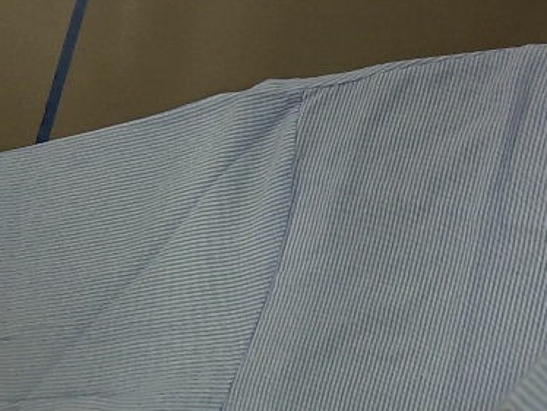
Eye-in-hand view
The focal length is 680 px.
camera-to-point (176, 123) distance: 44 cm
depth reading for point (122, 84): 46 cm
nearer item, point (101, 98) vs point (164, 410): point (164, 410)
point (528, 87) range from camera: 36 cm
point (446, 402) vs point (255, 277) closest: point (446, 402)
Distance (point (176, 123), point (101, 98)): 6 cm
